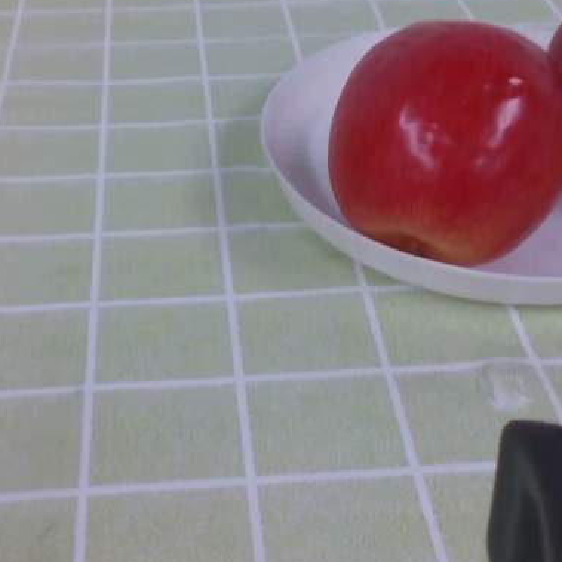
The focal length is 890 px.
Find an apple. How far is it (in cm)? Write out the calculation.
Position in the image: (455, 131)
Opposite edges: (424, 258), (483, 23)
Apparent size = √((483 - 424)² + (258 - 23)²) = 242 px
Real size ≈ 7.8 cm
Distance from the camera = focal length × real size / apparent size = 890 × 7.8 / 242 = 28.7 cm
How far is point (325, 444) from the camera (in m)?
0.268
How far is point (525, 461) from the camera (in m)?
0.099
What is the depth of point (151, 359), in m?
0.296
